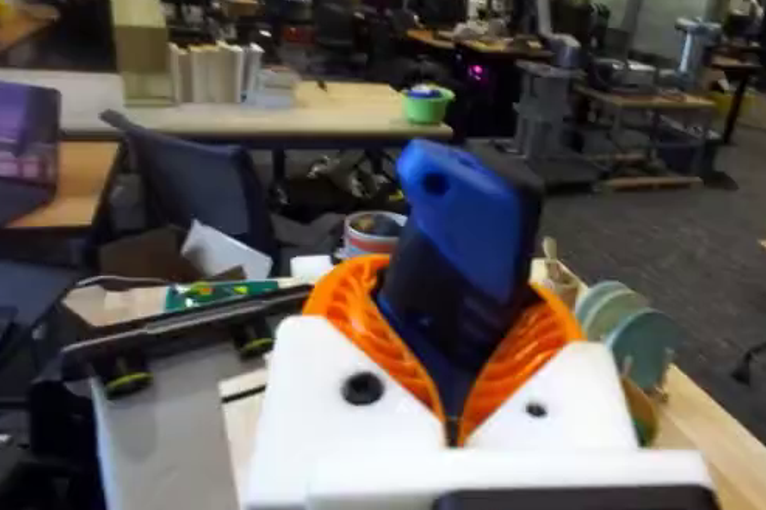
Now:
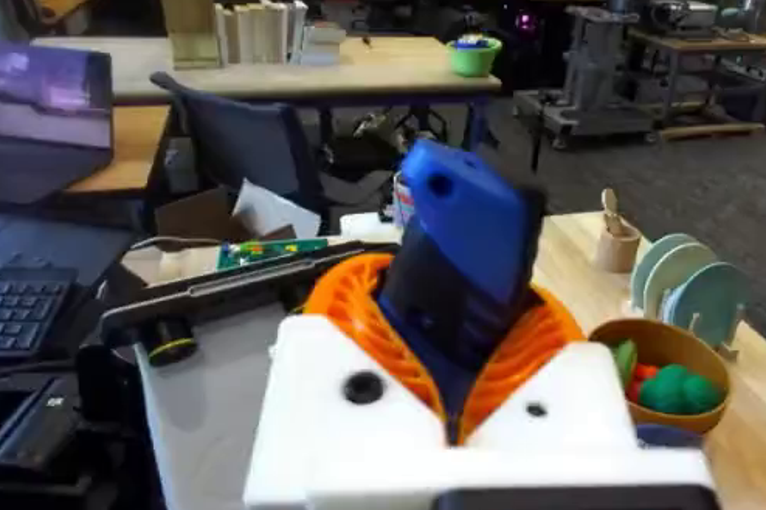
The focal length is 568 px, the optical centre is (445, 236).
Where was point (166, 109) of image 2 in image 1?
[116, 146]
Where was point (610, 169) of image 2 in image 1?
[557, 217]
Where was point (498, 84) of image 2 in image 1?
[450, 132]
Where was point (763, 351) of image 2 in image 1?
[693, 394]
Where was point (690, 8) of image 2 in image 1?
[631, 68]
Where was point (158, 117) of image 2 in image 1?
[107, 153]
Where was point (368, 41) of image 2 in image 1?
[323, 85]
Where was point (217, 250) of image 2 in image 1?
[165, 290]
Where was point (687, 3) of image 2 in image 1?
[628, 63]
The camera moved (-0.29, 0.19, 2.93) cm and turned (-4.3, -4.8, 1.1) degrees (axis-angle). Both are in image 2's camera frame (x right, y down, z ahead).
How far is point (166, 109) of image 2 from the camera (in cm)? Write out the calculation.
In image 1: (116, 146)
Lens distortion: small
Corrected for the turn = (116, 146) rotated by (4.3, 4.8, -1.1) degrees = (171, 112)
Disparity in x = 171 - 166 = 5 px, too small to triangulate
Estimated depth ≈ 162.6 cm
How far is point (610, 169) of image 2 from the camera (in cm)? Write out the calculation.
In image 1: (557, 217)
Lens distortion: small
Corrected for the turn = (557, 217) rotated by (4.3, 4.8, -1.1) degrees = (607, 171)
Disparity in x = 607 - 610 = -3 px, too small to triangulate
Estimated depth ≈ 372.1 cm
